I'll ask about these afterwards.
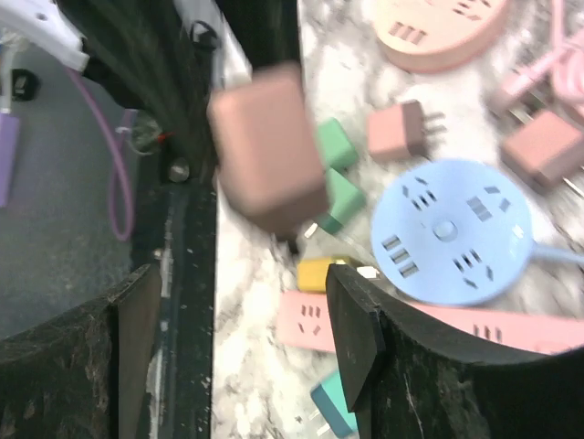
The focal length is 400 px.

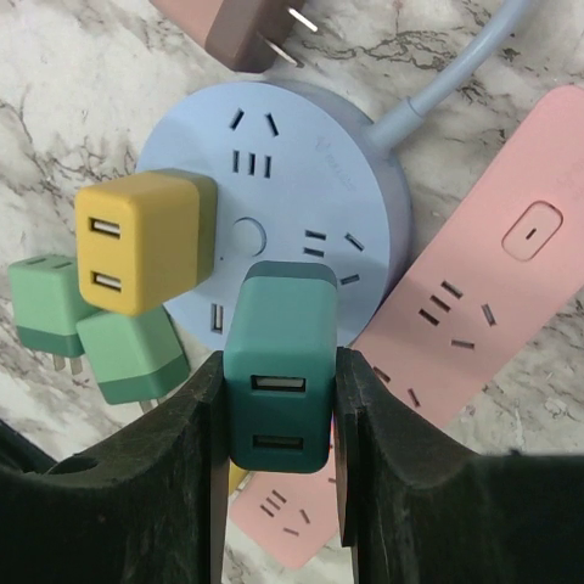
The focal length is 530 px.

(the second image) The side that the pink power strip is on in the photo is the right.
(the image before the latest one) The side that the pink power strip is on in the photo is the right.
